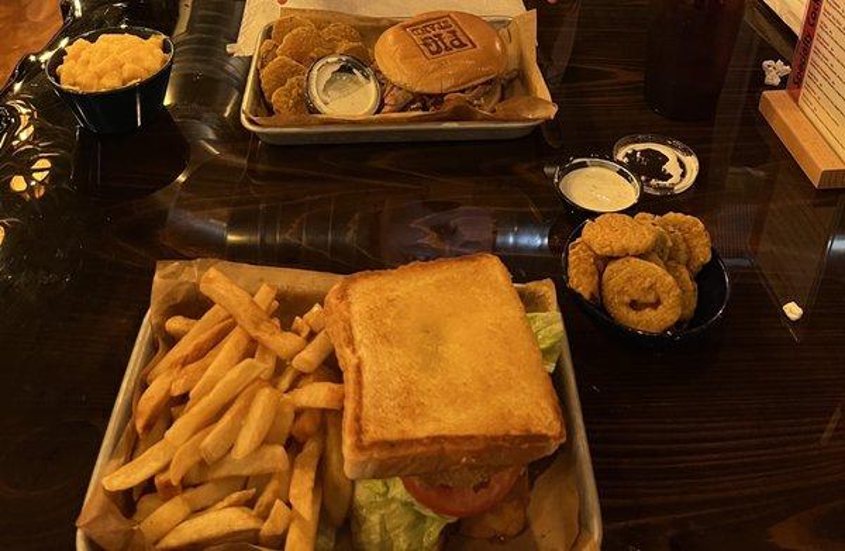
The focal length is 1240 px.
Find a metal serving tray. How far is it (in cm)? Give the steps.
Location: (373, 130)
Edge pixels: (241, 113), (531, 130)
Size in the image = sqrt((531 - 241)^2 + (130 - 113)^2) = 290 px
True size ≈ 22.6 cm
Distance from the camera = focal length * true size / size in the image = 1240 * 22.6 / 290 = 96.6 cm
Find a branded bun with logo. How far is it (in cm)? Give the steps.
Location: (441, 62)
Edge pixels: (378, 66), (506, 58)
Size in the image = sqrt((506 - 378)^2 + (66 - 58)^2) = 128 px
True size ≈ 10.4 cm
Distance from the camera = focal length * true size / size in the image = 1240 * 10.4 / 128 = 100.8 cm
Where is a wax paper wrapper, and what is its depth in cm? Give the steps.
Location: (510, 107)
Edge pixels: (254, 85), (541, 76)
Size in the image = sqrt((541 - 254)^2 + (85 - 76)^2) = 287 px
True size ≈ 23.9 cm
Distance from the camera = focal length * true size / size in the image = 1240 * 23.9 / 287 = 103.3 cm
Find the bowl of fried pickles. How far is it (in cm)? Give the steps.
Location: (648, 275)
Edge pixels: (566, 251), (727, 300)
Size in the image = sqrt((727 - 566)^2 + (300 - 251)^2) = 168 px
True size ≈ 10.9 cm
Distance from the camera = focal length * true size / size in the image = 1240 * 10.9 / 168 = 80.5 cm
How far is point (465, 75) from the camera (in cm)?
99.6
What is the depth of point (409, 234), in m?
0.91
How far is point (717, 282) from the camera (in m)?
0.82
